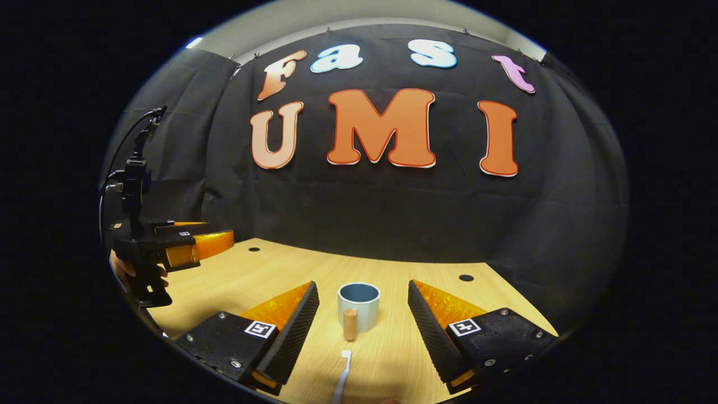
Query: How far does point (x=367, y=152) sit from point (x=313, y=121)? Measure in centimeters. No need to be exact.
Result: 26 centimeters.
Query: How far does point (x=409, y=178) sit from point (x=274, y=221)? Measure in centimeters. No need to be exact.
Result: 66 centimeters.
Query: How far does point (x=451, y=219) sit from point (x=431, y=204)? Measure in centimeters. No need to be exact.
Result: 10 centimeters.
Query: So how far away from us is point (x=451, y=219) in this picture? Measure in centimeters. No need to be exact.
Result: 60 centimeters.
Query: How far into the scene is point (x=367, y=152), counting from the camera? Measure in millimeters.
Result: 600 millimeters.
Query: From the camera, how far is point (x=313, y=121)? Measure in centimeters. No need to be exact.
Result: 61 centimeters.
